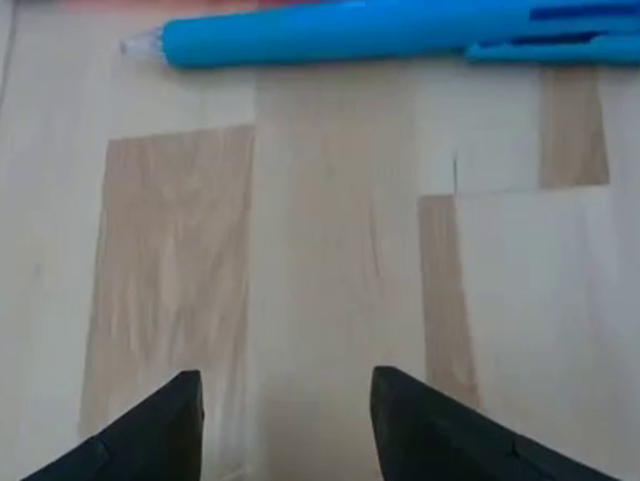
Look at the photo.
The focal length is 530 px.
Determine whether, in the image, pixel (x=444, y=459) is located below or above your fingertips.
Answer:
below
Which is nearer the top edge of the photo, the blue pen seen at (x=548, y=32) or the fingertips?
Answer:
the blue pen seen at (x=548, y=32)
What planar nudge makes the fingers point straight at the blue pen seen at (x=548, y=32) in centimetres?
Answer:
6 centimeters to the right, 7 centimeters up
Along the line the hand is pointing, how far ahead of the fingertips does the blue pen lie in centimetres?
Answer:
5 centimeters
